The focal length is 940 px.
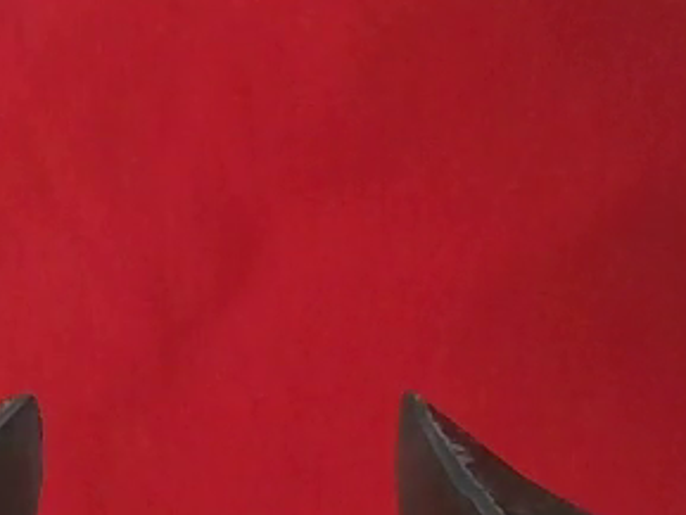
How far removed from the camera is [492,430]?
299mm

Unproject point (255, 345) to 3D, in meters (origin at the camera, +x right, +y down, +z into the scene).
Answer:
(-0.029, 0.029, 0.308)

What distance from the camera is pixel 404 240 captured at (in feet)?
0.995

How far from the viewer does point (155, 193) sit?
0.313m

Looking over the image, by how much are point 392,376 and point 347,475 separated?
0.036m

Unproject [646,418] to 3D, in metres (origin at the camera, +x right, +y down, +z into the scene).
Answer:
(0.092, 0.050, 0.294)

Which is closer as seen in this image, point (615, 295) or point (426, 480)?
point (426, 480)

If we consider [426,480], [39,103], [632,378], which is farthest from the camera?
[39,103]

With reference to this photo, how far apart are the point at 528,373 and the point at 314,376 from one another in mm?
67

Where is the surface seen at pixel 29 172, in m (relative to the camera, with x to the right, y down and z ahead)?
(-0.109, -0.030, 0.318)

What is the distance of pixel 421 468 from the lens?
0.126m

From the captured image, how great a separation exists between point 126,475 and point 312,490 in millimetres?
64

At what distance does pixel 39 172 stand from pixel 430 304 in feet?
0.463

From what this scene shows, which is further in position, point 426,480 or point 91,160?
point 91,160

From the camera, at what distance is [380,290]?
30.4cm

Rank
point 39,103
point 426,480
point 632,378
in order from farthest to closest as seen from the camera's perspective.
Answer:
point 39,103 → point 632,378 → point 426,480

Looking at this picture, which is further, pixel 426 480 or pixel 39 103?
pixel 39 103

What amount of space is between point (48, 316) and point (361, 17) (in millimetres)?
145

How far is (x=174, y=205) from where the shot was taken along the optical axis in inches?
12.28

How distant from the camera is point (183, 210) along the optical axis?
31.1cm

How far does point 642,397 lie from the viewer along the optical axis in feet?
0.966

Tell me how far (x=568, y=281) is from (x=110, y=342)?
15.1 cm

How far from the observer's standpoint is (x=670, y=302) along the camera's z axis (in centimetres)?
29.4
